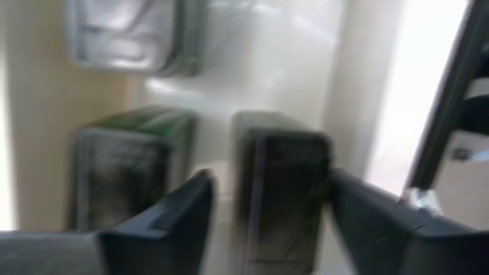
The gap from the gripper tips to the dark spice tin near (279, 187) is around 2.4 centimeters.
